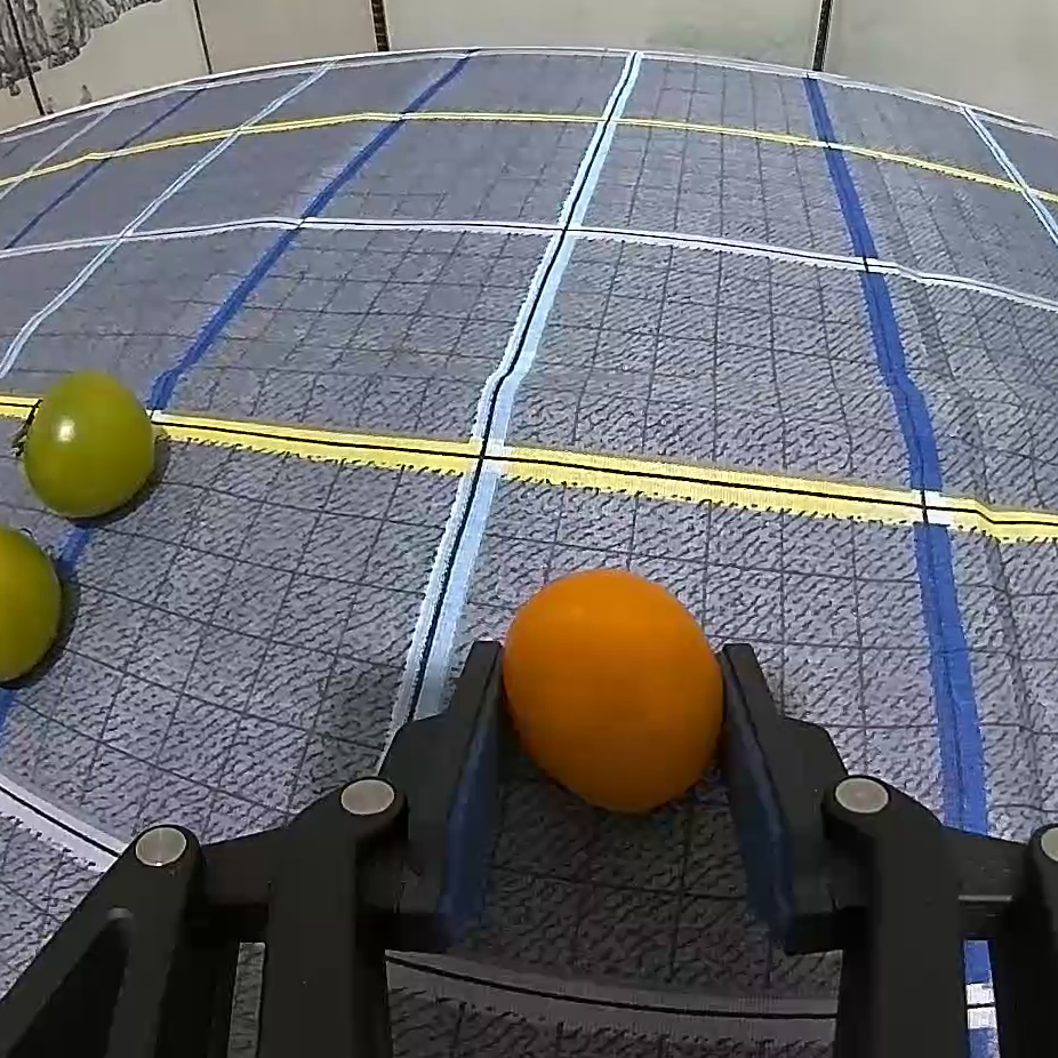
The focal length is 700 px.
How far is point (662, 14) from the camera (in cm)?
62.2
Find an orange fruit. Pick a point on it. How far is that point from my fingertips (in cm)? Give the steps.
Where the fingertips would meet: pixel (611, 676), depth ≈ 12.9 cm
Orange fruit: pixel (614, 694), depth ≈ 9.8 cm
Forward = object depth − fingertip depth = 9.8 − 12.9 = -3.1 cm
Right of the fingertips ≈ 0.0 cm
Down from the fingertips ≈ -0.6 cm
Straight-line distance = √(forward² + right² + down²) = √((-3.1)² + 0.0² + (-0.6)²) = 3.2 cm
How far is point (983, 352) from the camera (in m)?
0.194
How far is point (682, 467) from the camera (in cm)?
16.2
